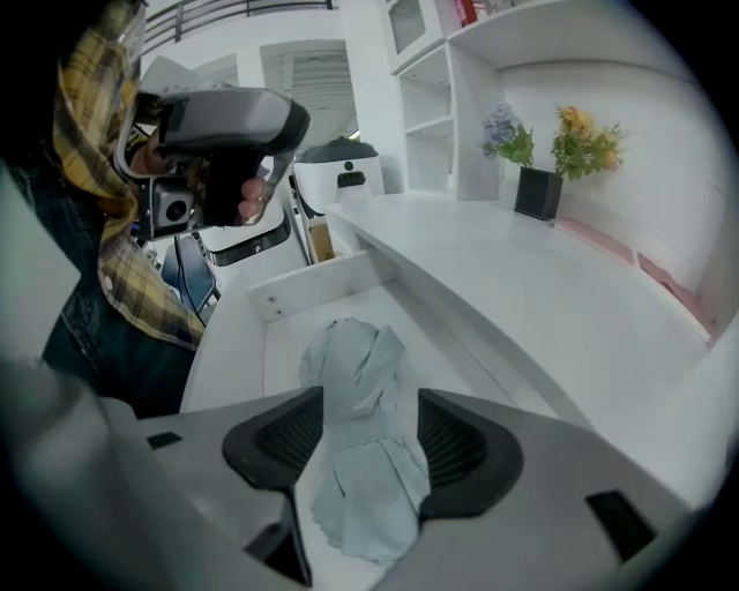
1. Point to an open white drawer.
(238, 346)
